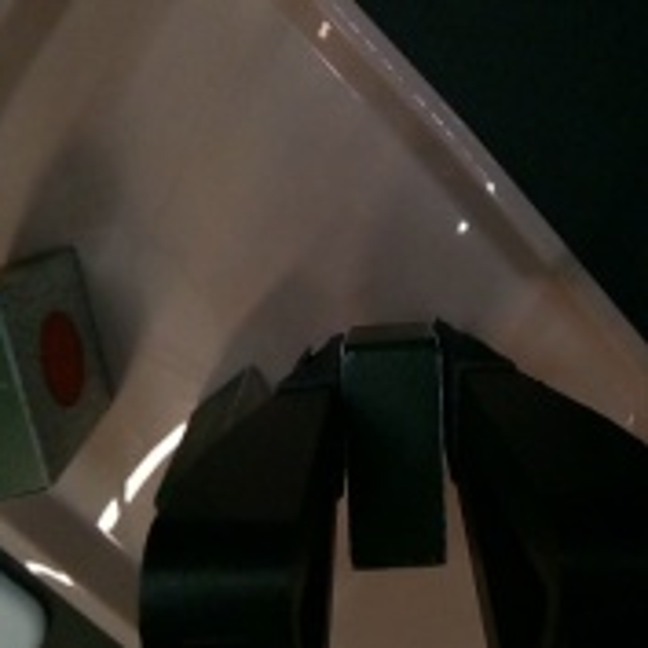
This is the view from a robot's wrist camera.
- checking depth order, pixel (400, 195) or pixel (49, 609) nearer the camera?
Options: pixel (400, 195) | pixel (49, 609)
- pixel (400, 195)
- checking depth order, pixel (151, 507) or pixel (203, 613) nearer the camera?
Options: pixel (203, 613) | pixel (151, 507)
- pixel (203, 613)
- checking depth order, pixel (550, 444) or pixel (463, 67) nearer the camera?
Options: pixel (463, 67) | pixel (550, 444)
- pixel (550, 444)
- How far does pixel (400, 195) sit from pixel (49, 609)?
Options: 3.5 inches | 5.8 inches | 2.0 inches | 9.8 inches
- 5.8 inches
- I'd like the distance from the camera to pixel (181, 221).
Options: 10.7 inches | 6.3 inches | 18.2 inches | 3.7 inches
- 6.3 inches
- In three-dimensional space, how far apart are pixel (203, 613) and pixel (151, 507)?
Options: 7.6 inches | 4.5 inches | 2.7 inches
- 4.5 inches
